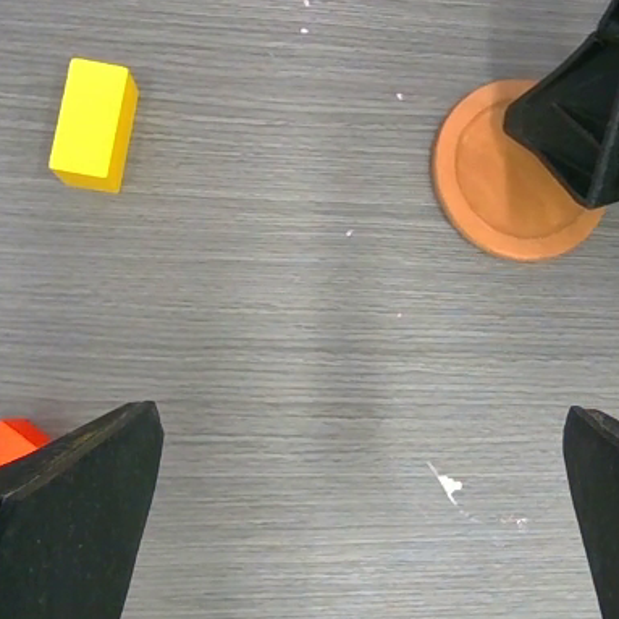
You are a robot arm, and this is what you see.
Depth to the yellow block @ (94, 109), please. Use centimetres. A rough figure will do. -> 30 centimetres.
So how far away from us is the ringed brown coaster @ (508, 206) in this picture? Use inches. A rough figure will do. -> 13 inches.
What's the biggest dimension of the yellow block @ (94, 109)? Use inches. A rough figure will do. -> 2 inches.
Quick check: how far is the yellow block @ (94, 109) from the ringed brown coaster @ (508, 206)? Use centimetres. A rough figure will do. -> 19 centimetres.
